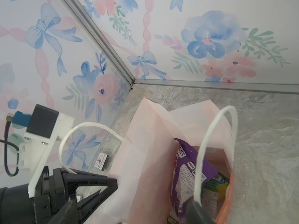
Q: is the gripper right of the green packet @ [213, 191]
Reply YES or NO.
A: NO
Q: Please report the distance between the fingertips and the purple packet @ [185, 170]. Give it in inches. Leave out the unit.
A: 10
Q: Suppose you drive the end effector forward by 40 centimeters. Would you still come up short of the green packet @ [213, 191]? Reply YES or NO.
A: NO
